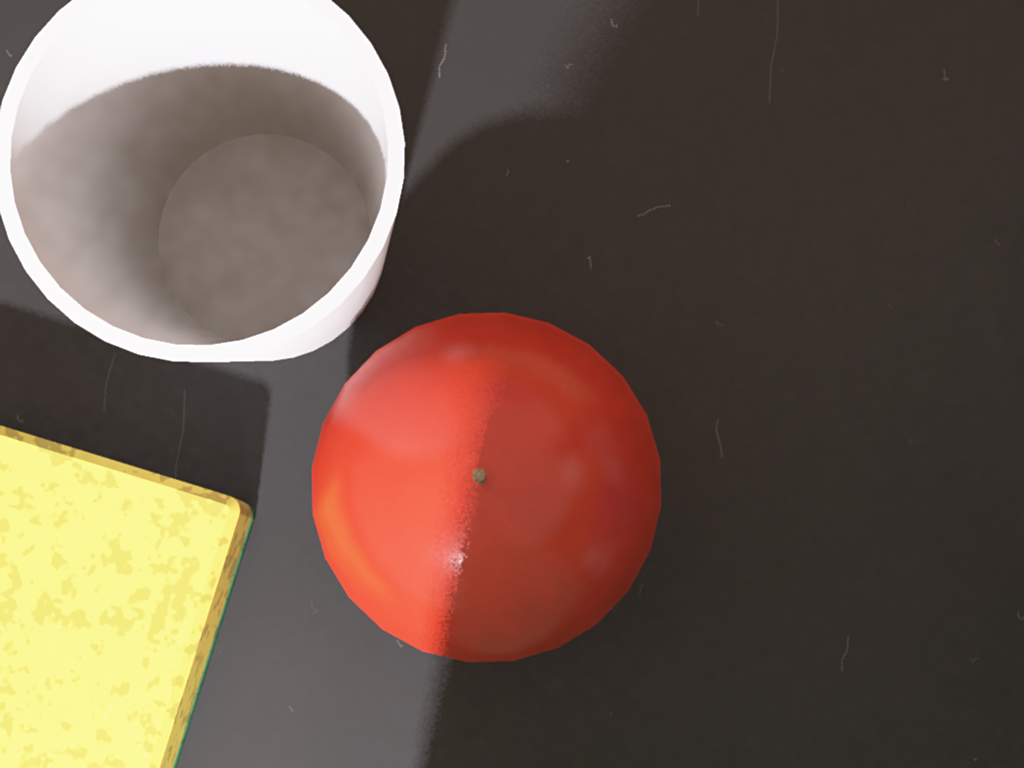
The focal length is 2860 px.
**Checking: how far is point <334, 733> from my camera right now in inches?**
24.9 inches.

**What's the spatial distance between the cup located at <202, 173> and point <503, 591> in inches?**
5.2 inches.

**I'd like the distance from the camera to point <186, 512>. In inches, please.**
23.9 inches.

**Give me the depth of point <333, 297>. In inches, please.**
20.8 inches.

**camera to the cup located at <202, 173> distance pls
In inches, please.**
25.2 inches.

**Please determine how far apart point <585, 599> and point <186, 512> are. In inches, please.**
3.5 inches.

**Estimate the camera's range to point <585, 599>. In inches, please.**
22.9 inches.

